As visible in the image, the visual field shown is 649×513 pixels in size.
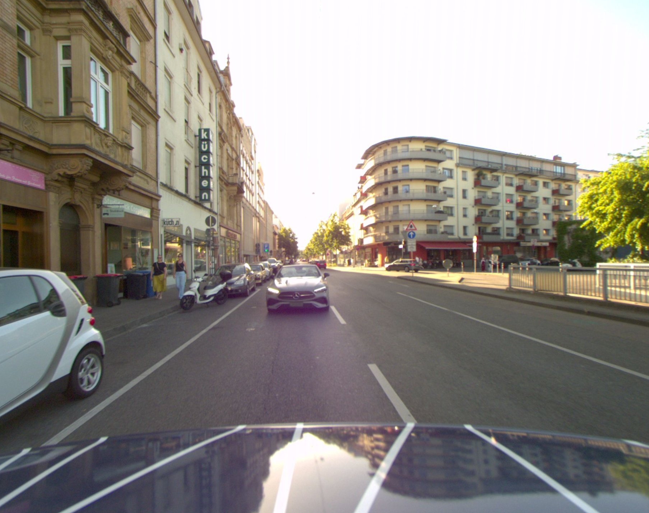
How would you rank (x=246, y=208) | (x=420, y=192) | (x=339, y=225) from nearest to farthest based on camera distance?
(x=246, y=208), (x=420, y=192), (x=339, y=225)

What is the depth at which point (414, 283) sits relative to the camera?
72.6ft

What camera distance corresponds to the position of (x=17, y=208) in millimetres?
7269

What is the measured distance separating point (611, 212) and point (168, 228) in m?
23.2

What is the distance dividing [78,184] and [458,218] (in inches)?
1945

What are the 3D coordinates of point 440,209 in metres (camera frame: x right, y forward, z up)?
(15.91, 46.98, 6.43)

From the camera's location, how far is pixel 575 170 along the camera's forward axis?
65.1 metres

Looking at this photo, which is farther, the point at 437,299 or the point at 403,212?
the point at 403,212

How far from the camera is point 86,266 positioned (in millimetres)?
9892

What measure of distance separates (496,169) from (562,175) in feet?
52.6

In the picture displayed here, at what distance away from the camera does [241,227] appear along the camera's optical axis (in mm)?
37214

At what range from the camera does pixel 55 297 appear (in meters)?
3.46

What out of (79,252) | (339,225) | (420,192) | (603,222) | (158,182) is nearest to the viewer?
(79,252)

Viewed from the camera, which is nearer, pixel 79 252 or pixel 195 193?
pixel 79 252

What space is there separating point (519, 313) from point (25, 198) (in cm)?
1363

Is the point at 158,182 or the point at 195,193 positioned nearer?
the point at 158,182

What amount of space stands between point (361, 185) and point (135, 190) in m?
54.0

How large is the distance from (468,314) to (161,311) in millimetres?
9384

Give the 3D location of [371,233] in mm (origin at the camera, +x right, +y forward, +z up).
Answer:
(7663, 55330, 3773)

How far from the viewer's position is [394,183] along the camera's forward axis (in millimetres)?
47613

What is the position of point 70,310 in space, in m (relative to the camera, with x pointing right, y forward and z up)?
(-2.96, 3.59, -0.63)

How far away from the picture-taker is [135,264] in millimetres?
14646

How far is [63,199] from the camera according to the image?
8.84 metres
